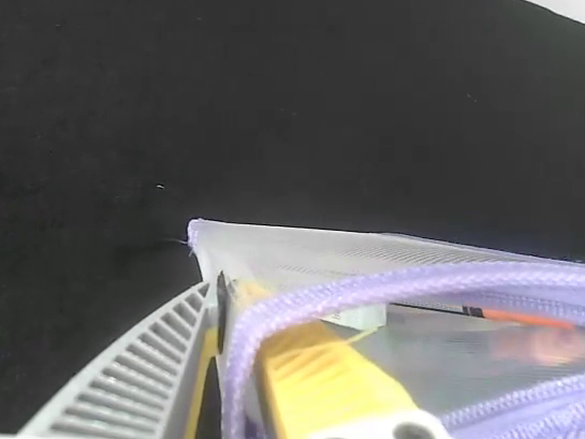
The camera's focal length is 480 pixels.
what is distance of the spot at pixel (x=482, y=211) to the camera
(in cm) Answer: 31.9
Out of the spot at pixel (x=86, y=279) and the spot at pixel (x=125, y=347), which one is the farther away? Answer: spot at pixel (x=86, y=279)
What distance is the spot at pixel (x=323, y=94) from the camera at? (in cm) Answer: 32.2
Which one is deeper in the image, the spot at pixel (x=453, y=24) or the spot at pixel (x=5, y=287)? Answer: spot at pixel (x=453, y=24)
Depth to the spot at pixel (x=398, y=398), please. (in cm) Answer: 8.7
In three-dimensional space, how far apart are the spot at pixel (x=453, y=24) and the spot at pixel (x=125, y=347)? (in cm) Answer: 34.8
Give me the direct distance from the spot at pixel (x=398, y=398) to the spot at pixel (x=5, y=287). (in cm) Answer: 22.8
